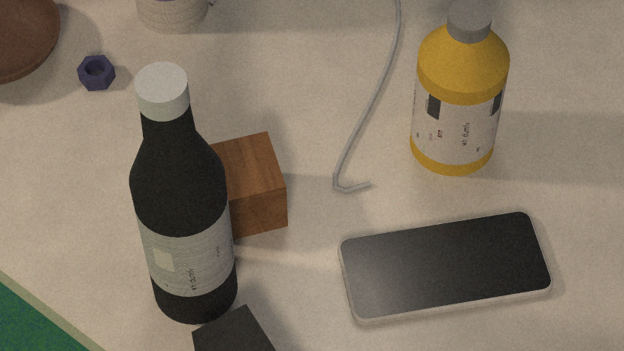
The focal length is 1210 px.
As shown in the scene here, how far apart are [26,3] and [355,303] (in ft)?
1.276

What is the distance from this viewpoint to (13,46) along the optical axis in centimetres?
99.3

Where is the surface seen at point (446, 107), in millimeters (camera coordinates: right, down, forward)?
(95, -48, 854)

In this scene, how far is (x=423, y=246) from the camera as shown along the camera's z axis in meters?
0.874

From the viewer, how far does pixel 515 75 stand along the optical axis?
3.204 ft

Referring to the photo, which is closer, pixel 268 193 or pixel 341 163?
pixel 268 193

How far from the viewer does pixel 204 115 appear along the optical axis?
955 millimetres

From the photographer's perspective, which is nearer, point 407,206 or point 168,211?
point 168,211

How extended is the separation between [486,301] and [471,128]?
0.125 metres

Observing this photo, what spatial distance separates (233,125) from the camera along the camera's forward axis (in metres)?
0.949

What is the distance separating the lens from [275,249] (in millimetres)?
883

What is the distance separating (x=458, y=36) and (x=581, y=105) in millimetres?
184

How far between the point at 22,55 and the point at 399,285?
37.0 centimetres

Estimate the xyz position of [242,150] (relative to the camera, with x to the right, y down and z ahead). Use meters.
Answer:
(-0.050, -0.018, 0.871)

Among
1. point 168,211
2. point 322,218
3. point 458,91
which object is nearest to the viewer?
point 168,211

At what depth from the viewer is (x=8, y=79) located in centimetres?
94.4

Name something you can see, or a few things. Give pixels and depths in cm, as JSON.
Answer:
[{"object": "block", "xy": [253, 185], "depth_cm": 85.3}, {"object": "nut", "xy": [94, 66], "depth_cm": 97.7}, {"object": "phone", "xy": [443, 267], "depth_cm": 86.4}, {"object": "bottle", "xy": [181, 203], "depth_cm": 73.0}]

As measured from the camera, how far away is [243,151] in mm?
870
